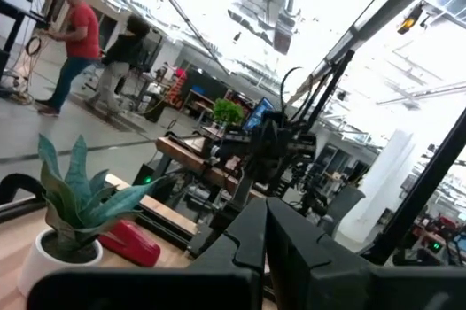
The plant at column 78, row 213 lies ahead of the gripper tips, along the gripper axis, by 0.259 metres.
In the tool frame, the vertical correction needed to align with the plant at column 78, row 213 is 0.152 metres down.
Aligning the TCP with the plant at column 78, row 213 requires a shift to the left.
